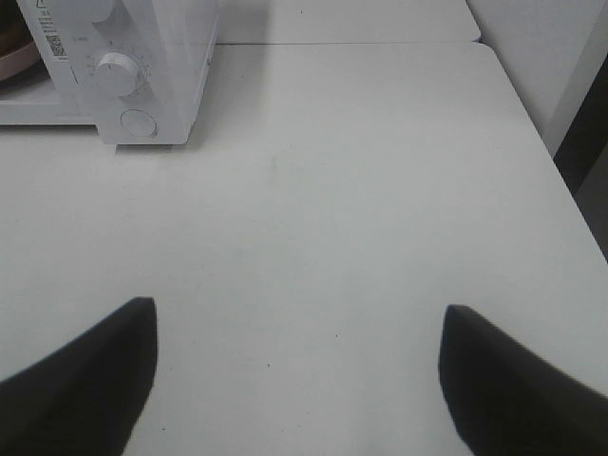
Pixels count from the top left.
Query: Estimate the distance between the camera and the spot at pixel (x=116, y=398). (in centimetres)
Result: 9.2
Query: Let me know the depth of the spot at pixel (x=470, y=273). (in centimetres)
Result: 42.0
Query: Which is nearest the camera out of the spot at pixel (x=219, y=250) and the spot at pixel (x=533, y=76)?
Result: spot at pixel (x=219, y=250)
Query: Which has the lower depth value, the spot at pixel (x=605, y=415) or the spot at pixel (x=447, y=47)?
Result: spot at pixel (x=605, y=415)
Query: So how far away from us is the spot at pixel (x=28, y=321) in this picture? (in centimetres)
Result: 40.0
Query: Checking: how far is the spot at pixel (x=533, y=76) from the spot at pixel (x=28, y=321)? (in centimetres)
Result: 59.7
